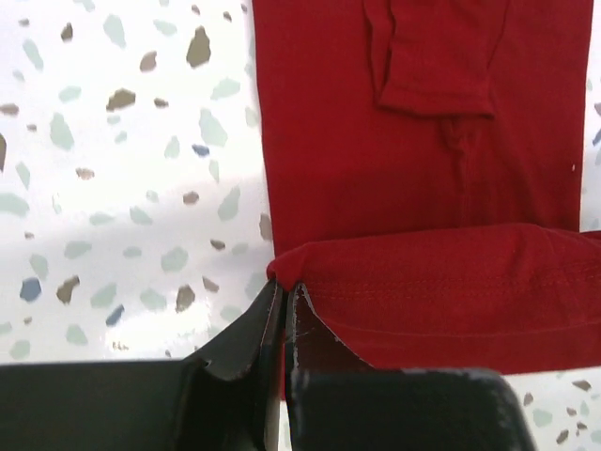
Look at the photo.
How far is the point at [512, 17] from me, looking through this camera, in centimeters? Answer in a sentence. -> The point at [512, 17] has a depth from the camera of 25.2 centimeters.
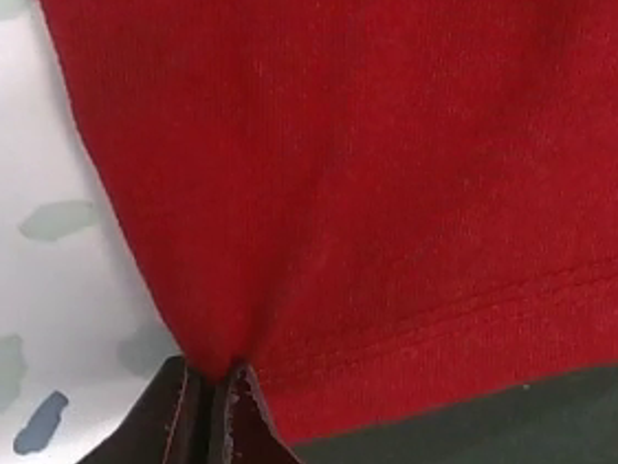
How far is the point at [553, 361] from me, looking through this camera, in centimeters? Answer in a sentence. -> The point at [553, 361] has a depth from the camera of 16.6 centimeters.
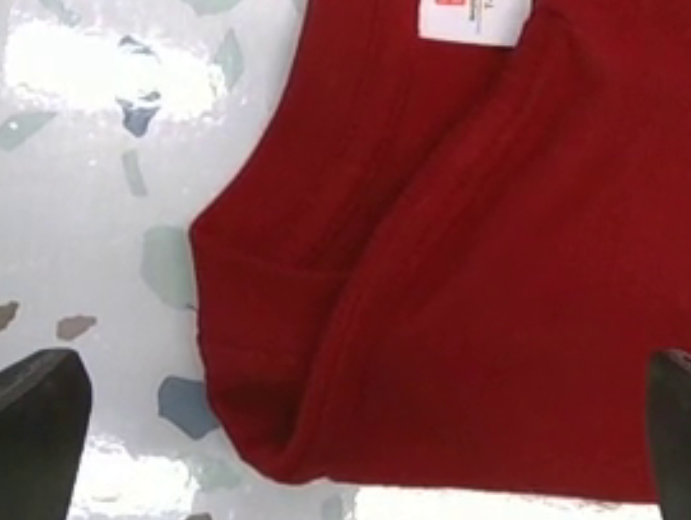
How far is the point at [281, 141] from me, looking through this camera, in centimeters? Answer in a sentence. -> The point at [281, 141] has a depth from the camera of 22.4 centimeters.
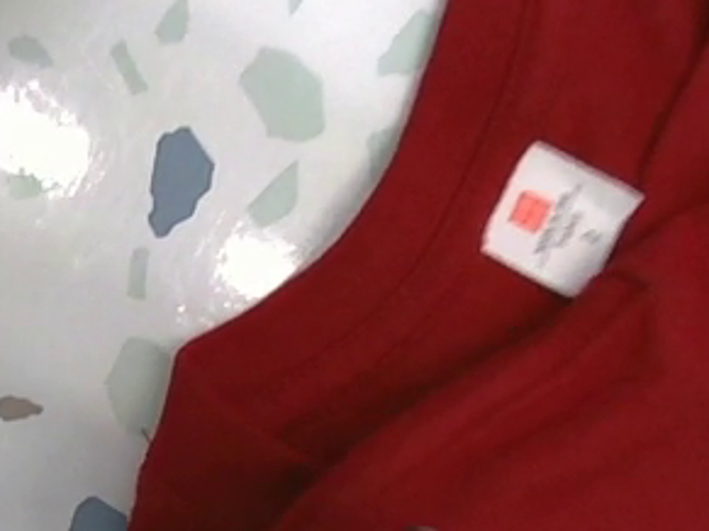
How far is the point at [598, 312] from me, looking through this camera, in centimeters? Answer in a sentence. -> The point at [598, 312] has a depth from the camera of 20.5 centimeters.
